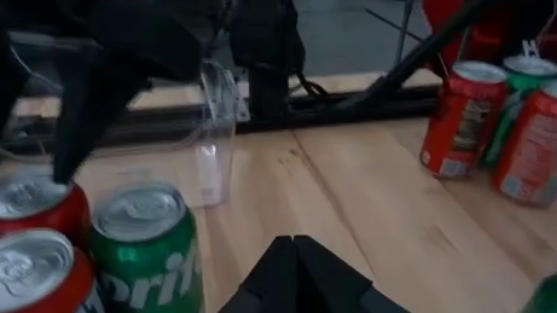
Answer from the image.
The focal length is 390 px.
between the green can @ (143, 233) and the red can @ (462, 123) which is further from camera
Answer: The red can
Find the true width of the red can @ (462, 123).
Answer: 60 millimeters
